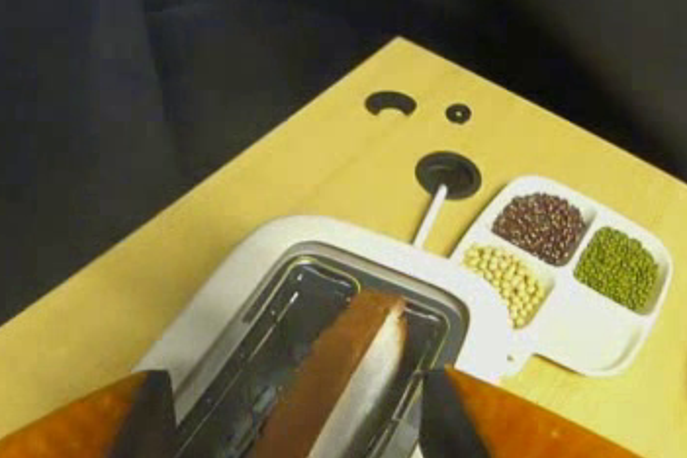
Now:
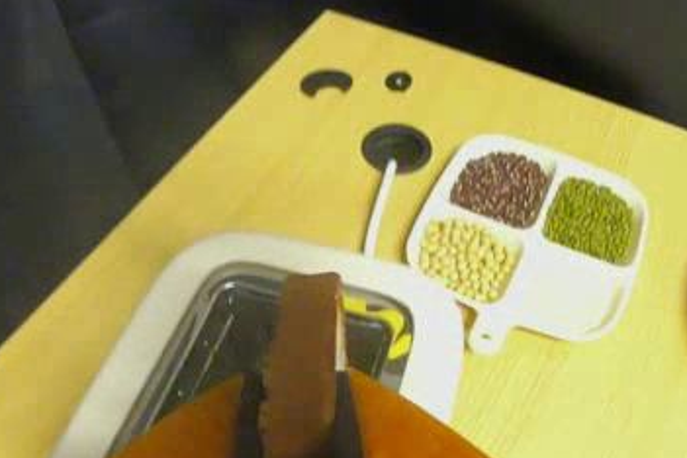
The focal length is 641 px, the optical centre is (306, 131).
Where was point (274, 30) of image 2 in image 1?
[345, 46]
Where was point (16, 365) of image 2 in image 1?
[45, 325]
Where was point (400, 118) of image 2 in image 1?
[455, 147]
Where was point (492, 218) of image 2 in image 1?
[529, 252]
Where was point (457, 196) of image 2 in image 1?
[499, 227]
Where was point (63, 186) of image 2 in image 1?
[104, 166]
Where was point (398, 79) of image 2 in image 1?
[458, 111]
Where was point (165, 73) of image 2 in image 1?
[226, 73]
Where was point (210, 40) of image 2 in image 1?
[276, 47]
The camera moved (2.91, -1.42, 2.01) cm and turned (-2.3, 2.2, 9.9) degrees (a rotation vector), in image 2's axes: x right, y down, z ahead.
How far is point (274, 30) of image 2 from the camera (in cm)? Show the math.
Match in image 1: (345, 46)
Lens distortion: too large to triangulate
Depth by eye ≈ 77.6 cm
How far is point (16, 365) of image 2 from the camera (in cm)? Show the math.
Match in image 1: (45, 325)
Lens distortion: too large to triangulate
Depth by eye ≈ 37.3 cm
